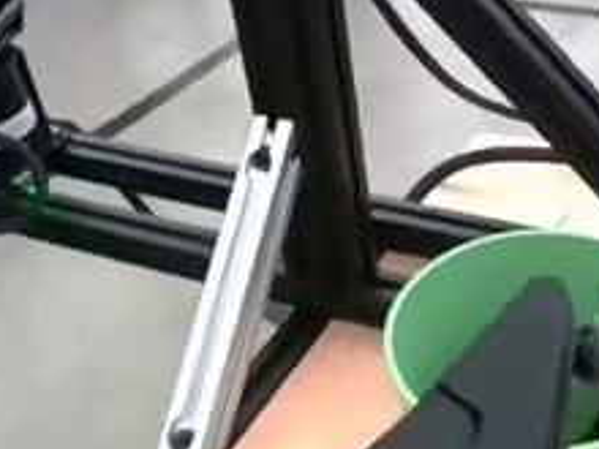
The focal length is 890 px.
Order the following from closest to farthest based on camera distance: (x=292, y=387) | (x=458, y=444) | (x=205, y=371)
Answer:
(x=458, y=444) → (x=205, y=371) → (x=292, y=387)

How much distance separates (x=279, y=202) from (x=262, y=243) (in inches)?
0.74

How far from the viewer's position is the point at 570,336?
88 mm

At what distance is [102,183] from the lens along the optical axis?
1.826ft

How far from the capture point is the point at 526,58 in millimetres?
301

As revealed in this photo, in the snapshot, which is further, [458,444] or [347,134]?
[347,134]

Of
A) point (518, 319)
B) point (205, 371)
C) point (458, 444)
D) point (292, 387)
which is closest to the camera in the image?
point (458, 444)

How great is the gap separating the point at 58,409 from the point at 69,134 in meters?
1.150

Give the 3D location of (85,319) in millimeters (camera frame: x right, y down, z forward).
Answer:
(-391, 178, 1844)

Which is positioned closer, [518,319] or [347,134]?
[518,319]

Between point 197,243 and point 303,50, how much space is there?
156 mm

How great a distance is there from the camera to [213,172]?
0.526m

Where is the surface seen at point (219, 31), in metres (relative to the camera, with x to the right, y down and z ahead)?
(-0.240, -0.614, 2.901)

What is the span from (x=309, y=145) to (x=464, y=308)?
14.0cm

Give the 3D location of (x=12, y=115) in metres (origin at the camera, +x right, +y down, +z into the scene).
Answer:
(-0.159, -0.064, 0.553)

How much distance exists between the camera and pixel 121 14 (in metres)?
3.141

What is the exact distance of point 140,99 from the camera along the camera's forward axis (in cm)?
258.3

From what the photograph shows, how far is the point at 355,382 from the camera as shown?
40.2 centimetres

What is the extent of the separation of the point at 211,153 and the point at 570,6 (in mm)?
1204

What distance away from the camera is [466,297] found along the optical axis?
267 mm

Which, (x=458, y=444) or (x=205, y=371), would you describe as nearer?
(x=458, y=444)

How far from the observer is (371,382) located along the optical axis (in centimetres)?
40.0

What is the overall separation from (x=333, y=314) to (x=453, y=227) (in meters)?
0.074
